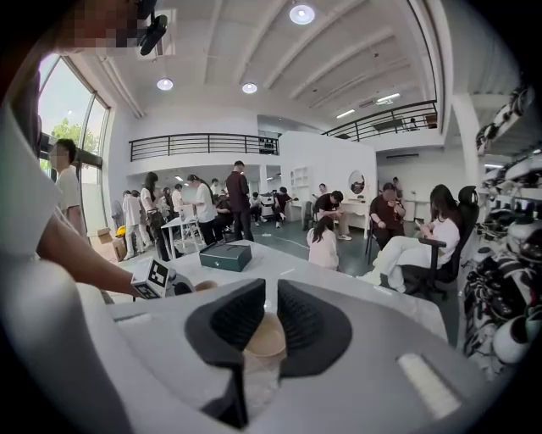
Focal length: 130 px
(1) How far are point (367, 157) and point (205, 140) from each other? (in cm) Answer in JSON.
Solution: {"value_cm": 540}
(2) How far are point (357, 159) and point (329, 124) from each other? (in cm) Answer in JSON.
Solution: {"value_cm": 640}
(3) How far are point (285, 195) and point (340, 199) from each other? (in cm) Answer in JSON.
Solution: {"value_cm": 225}
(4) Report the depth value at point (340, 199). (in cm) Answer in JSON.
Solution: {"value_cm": 236}
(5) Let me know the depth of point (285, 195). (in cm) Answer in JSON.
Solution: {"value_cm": 439}
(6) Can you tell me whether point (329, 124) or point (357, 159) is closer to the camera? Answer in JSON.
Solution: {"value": "point (357, 159)"}
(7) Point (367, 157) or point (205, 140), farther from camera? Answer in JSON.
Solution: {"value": "point (205, 140)"}
